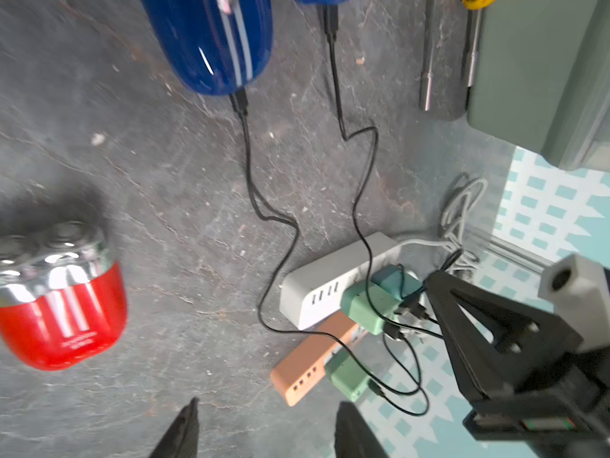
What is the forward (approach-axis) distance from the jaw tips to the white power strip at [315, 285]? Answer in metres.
0.179 metres from the fingertips.
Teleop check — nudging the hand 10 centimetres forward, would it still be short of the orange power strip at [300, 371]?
yes
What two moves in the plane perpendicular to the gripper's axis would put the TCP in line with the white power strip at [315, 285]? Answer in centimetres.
The in-plane displacement from the gripper axis to the white power strip at [315, 285] amounts to 4.9 centimetres right and 6.5 centimetres down.
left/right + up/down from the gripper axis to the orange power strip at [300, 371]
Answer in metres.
To line the gripper up with the orange power strip at [300, 371] in its own frame, it should move 0.044 metres right and 0.190 metres down.
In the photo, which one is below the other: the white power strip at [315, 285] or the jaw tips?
In the photo, the jaw tips are below the white power strip at [315, 285].
